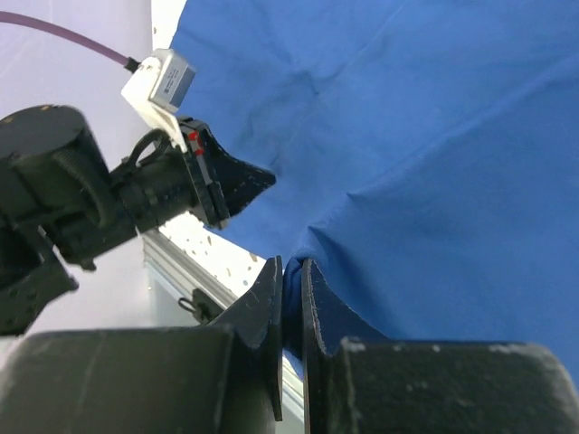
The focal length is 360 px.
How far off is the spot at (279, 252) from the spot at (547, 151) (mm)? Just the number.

290

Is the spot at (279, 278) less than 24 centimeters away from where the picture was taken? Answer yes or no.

Yes.

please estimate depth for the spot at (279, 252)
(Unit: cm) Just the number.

43.8

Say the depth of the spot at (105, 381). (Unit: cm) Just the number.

3.1

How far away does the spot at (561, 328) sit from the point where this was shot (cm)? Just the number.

25.2

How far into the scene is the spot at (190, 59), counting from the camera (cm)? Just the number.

48.2

